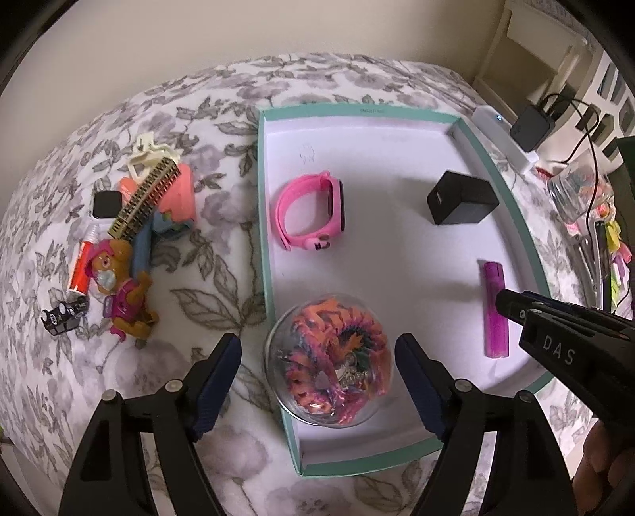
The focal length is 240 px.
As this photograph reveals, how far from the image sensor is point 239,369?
151 mm

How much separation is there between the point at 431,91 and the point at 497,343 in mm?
369

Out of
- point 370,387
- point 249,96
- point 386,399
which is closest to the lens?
point 370,387

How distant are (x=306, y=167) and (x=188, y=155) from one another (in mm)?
132

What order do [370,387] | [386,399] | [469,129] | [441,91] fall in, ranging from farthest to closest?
[441,91] → [469,129] → [386,399] → [370,387]

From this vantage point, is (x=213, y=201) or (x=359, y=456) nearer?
(x=359, y=456)

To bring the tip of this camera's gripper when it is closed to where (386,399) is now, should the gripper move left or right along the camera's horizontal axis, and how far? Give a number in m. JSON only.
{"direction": "right", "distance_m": 0.047}

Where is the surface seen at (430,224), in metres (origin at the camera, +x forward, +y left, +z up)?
(0.188, -0.096, 0.041)

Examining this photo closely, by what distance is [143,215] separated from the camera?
0.520 feet

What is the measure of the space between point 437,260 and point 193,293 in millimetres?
191

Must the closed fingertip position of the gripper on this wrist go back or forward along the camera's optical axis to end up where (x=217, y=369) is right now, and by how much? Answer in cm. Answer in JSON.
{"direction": "back", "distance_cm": 4.7}

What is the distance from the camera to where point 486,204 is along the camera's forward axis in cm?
15.6

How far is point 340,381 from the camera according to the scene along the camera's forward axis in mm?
113

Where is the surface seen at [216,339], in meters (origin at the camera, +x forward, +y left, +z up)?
(0.157, 0.070, -0.047)

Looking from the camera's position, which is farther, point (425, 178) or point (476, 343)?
point (425, 178)

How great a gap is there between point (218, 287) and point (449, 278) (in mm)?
177

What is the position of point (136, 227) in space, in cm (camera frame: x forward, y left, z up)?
(15.7, 14.6, 3.7)

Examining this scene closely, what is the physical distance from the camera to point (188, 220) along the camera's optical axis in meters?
0.172

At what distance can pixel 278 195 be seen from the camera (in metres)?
0.193

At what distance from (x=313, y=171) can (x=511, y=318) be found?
196 mm

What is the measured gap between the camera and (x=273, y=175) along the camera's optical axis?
0.201 metres

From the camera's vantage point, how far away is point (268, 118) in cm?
20.3

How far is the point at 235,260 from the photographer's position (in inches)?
6.96

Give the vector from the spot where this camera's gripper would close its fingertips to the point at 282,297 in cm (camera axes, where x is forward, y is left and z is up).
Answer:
(3.5, 2.3, 1.8)

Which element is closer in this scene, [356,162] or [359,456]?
[359,456]

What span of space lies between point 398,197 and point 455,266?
0.076 m

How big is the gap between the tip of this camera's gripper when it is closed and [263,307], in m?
0.052
